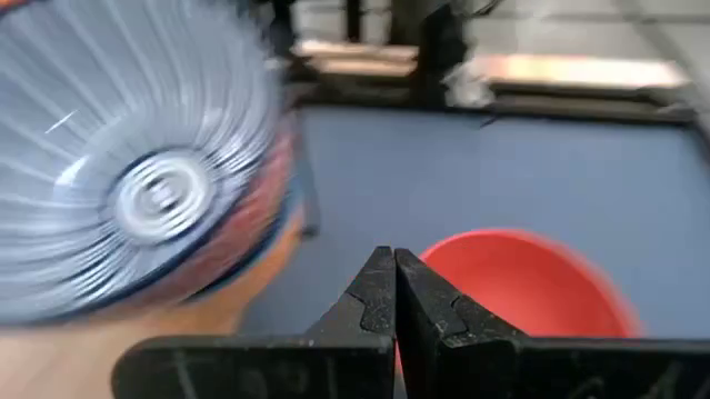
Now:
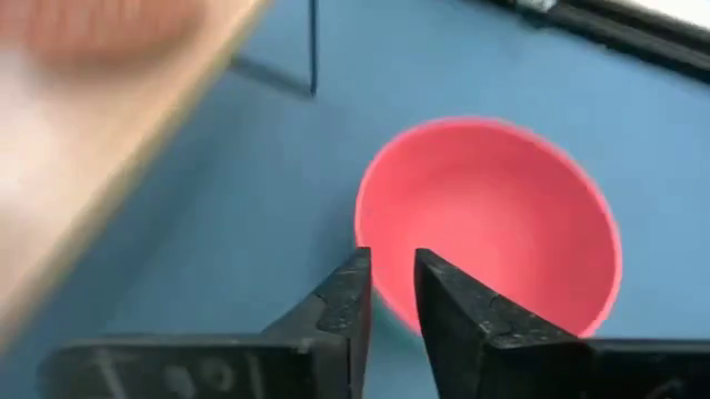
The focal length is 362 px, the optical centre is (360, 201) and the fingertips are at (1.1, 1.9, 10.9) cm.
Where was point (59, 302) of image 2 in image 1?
out of view
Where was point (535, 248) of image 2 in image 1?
[556, 326]
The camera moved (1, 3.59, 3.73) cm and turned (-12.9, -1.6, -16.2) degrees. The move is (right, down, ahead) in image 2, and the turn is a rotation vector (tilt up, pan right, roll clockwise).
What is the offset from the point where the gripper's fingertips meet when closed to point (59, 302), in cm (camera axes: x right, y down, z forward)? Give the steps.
In image 1: out of view, so can't triangulate
Depth by eye ≈ 25.1 cm
Right of the camera ≈ -21.2 cm
Down from the camera ≈ 7.1 cm
From the fingertips = (right, down, depth) - fingertips = (-21.2, 7.1, 25.1) - (1.1, 1.9, 10.9) = (-22.3, 5.2, 14.2) cm
Is that point where the fingertips would close? no
